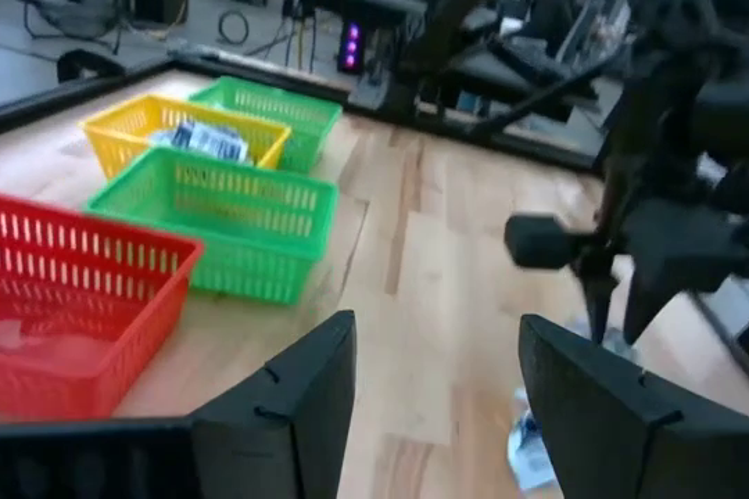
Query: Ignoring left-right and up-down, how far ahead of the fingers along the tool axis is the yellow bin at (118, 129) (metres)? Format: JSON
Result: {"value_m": 0.347}
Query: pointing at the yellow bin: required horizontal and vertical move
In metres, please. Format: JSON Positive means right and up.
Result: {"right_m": -0.285, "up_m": 0.021}
